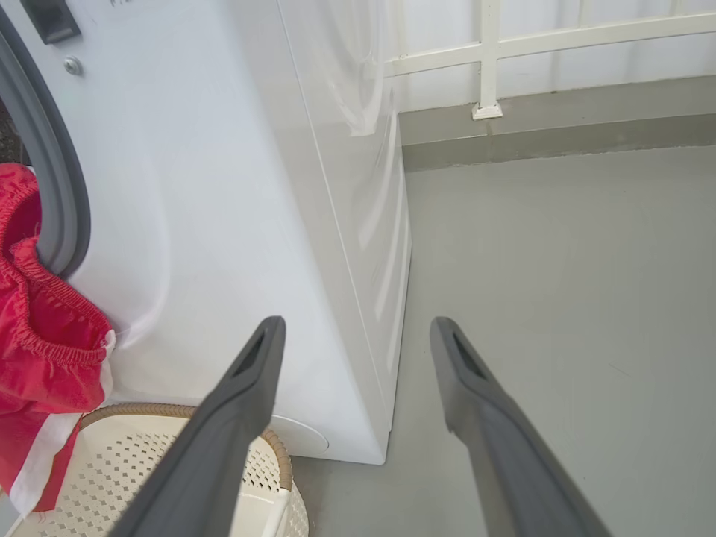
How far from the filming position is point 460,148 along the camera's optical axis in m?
0.901

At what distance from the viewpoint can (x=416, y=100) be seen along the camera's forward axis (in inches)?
39.98

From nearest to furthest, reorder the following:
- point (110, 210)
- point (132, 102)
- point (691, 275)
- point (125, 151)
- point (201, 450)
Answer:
point (201, 450) → point (132, 102) → point (125, 151) → point (110, 210) → point (691, 275)

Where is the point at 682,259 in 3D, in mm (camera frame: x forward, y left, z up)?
(565, -499, 14)

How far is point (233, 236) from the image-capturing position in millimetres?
211

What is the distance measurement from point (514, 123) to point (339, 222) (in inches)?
31.82

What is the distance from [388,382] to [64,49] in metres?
0.401

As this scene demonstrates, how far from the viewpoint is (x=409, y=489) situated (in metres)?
0.401

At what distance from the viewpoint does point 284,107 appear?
0.585 ft

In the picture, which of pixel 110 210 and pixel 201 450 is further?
pixel 110 210

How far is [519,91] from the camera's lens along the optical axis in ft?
3.353

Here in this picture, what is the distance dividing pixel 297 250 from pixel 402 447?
32.9cm

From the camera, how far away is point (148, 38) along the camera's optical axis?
0.145m

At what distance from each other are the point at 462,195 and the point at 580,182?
23.6cm

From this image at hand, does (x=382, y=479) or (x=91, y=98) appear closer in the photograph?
(x=91, y=98)

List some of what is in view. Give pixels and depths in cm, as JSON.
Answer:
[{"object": "basket", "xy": [115, 462], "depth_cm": 41.4}, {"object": "clothes", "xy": [10, 321], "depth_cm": 28.2}, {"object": "white railing", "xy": [488, 60], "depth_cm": 89.6}]

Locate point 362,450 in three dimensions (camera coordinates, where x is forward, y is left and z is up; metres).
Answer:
(0.384, -0.004, -0.192)

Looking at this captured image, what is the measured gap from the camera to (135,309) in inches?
11.84
